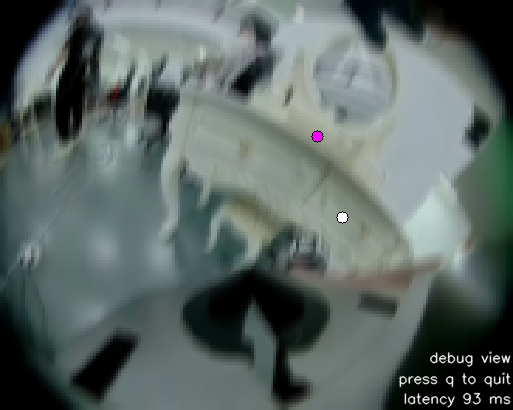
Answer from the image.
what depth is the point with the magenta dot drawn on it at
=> 45.6 centimetres.
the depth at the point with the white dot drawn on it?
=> 30.6 centimetres.
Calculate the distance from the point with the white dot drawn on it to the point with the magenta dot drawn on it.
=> 37.0 centimetres.
